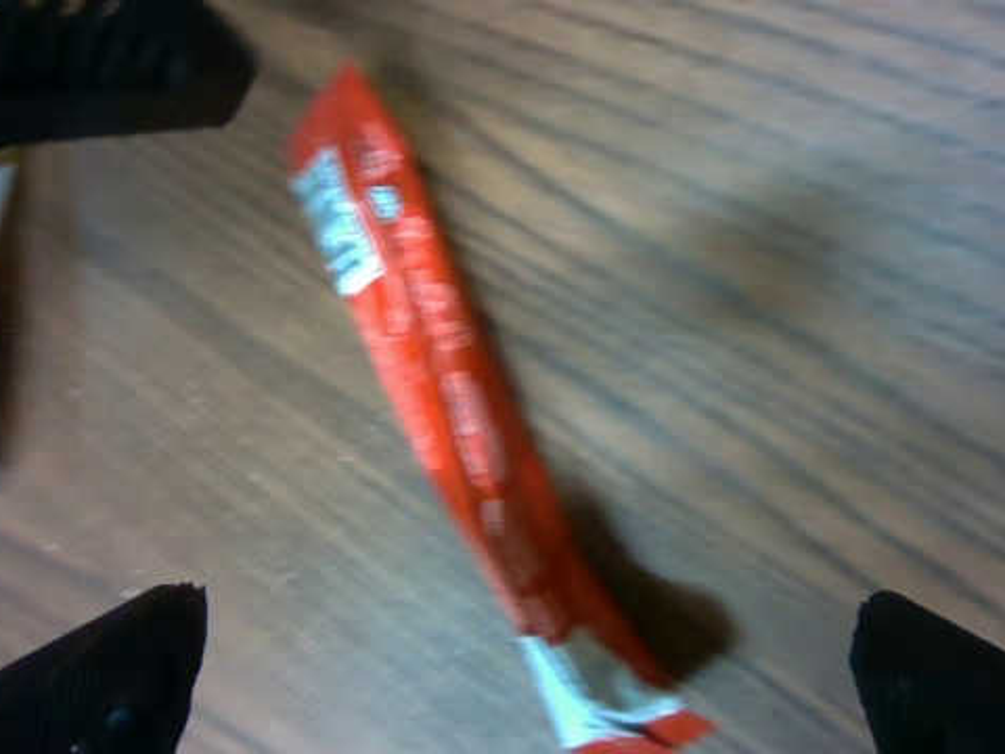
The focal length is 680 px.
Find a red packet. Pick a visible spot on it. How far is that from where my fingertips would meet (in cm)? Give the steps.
Where the fingertips would meet: pixel (531, 623), depth: about 9.5 cm
Red packet: pixel (614, 711), depth: about 12.6 cm
Ahead = object depth - fingertip depth = 12.6 - 9.5 = 3.1 cm
Right of the fingertips: about 1.5 cm
Down from the fingertips: about 2.8 cm
Distance = sqrt(ahead^2 + right^2 + down^2) = sqrt(3.1^2 + 1.5^2 + 2.8^2) = 4.4 cm
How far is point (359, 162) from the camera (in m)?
0.144
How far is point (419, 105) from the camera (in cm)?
14.9
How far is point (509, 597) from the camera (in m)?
0.134
